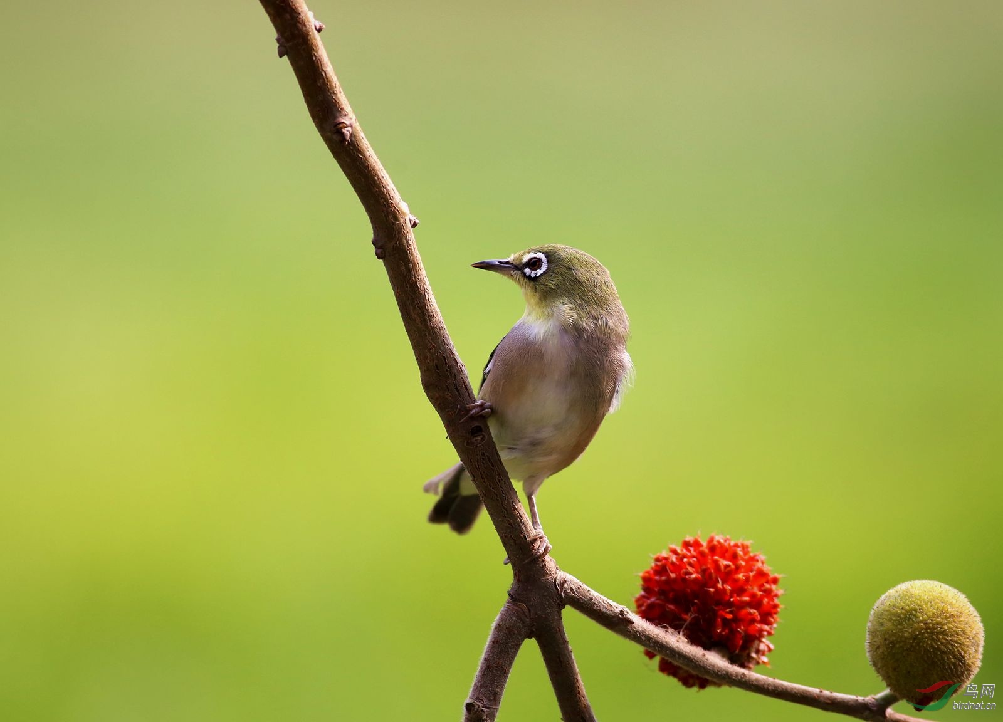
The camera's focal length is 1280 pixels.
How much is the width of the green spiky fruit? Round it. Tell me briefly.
The green spiky fruit measures 3 cm across.
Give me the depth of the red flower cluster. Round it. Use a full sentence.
By my estimate, the red flower cluster is 32 cm from the camera.
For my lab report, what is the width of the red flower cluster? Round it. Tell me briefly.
In reality, the red flower cluster is 4 cm wide.
